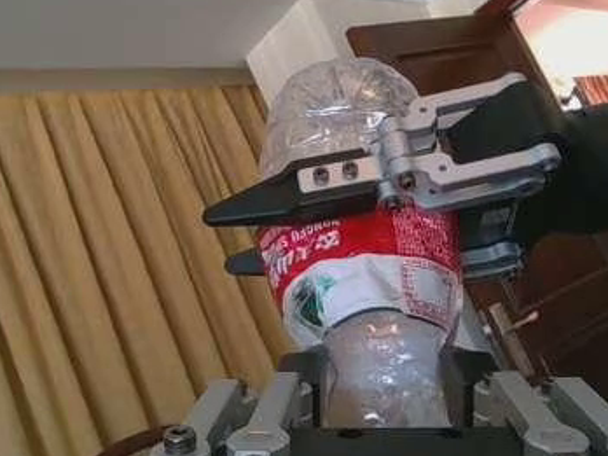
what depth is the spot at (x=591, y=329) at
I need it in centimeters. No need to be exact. 222
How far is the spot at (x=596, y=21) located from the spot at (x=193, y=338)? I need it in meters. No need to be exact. 1.93
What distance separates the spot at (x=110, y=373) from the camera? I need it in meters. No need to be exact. 2.35
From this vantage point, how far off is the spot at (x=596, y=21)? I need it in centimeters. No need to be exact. 252
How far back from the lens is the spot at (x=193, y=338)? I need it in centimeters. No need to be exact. 256
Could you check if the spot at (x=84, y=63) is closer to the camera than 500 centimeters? yes
